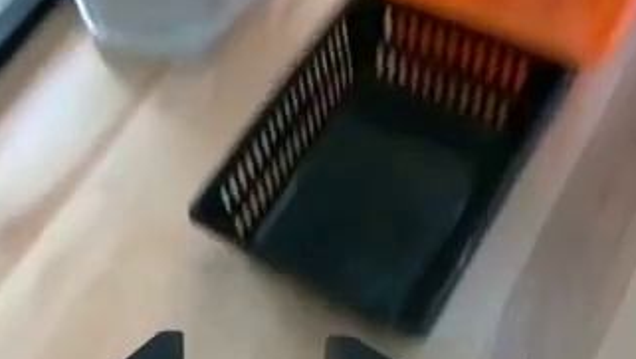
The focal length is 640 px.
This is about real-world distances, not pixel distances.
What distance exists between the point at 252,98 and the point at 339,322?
0.14 meters

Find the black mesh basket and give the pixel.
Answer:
(381,191)

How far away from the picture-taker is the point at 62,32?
1.301 feet

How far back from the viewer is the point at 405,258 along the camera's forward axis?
0.32 m

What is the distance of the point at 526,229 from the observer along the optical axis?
1.081 feet

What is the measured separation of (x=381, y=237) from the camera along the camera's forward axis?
322mm

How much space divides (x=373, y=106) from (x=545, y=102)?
8.4 cm

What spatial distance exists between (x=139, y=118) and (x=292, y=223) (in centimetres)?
11.2

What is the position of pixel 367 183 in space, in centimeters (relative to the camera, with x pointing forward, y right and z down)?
(33.7, 2.4, 0.3)

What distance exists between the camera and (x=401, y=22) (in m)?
0.34

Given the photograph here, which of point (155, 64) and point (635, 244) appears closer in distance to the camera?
point (635, 244)

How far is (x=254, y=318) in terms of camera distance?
0.30 metres

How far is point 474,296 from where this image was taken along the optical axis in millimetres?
312

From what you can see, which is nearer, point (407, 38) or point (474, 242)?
point (474, 242)

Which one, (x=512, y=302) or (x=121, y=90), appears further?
(x=121, y=90)

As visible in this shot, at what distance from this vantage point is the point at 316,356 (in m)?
0.29

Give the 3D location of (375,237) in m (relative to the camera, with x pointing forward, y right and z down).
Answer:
(0.322, 0.027, 0.029)

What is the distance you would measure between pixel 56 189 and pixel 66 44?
10.4cm
